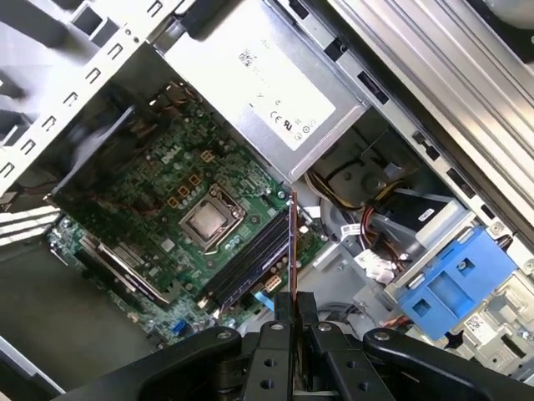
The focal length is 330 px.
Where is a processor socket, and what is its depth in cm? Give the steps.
Position in the image: (215, 215)
Edges: (191, 238), (231, 198)
Size in pixels = sqrt((231 - 191)^2 + (238 - 198)^2) = 57 px
Real size: about 6.7 cm
Depth = focal length * real size / size in pixels = 330 * 6.7 / 57 = 38.8 cm
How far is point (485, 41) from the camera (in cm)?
37.5
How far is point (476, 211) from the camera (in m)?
0.23
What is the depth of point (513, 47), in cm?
37.2
